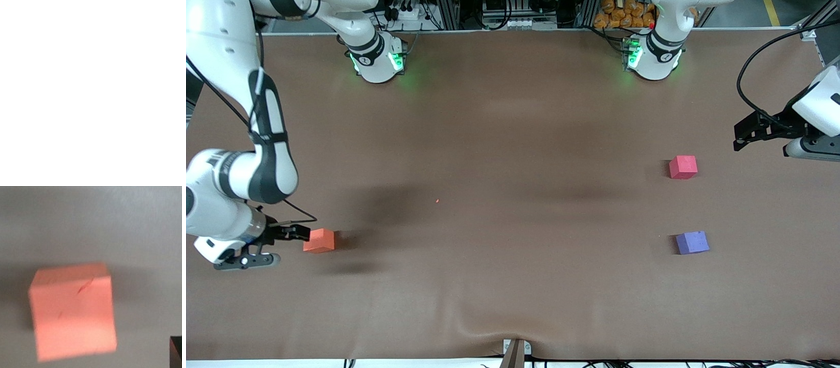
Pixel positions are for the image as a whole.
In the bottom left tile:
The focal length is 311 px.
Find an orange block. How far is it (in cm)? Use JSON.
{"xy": [74, 312], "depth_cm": 24.0}
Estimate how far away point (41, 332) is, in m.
0.239
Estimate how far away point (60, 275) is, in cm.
26.3
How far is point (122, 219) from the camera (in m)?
0.291
